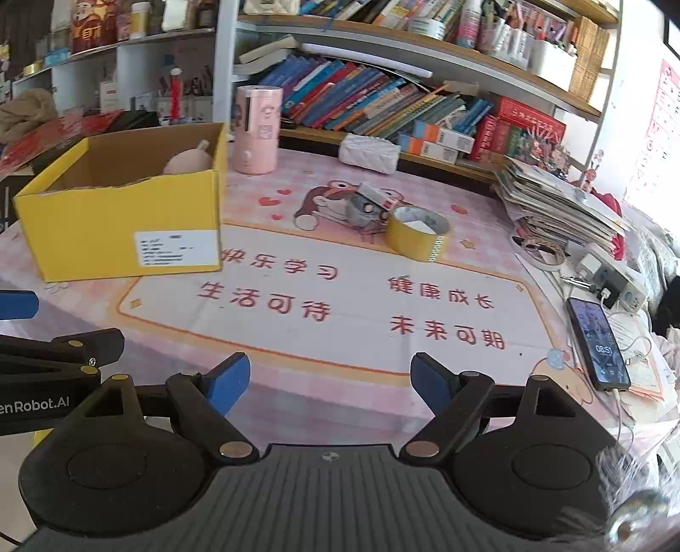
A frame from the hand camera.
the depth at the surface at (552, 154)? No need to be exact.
604 mm

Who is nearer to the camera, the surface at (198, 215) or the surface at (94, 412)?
the surface at (94, 412)

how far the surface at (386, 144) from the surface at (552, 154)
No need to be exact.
440 mm

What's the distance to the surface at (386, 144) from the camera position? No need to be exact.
632 mm

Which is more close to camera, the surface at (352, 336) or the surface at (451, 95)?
the surface at (352, 336)

